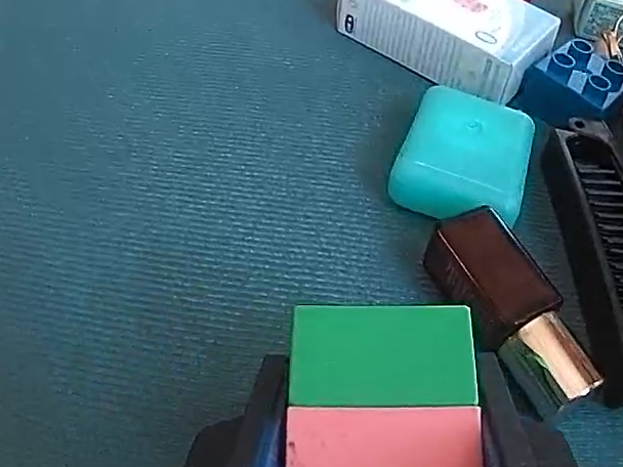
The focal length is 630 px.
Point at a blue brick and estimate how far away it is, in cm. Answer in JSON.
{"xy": [579, 83], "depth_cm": 21.7}
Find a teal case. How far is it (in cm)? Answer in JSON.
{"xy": [463, 165], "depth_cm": 18.2}
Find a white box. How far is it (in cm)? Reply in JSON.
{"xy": [446, 22], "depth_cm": 21.6}
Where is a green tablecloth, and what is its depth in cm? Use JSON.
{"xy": [26, 144], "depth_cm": 18.7}
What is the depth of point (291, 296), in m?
0.164
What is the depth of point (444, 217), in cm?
18.3
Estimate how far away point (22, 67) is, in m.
0.213
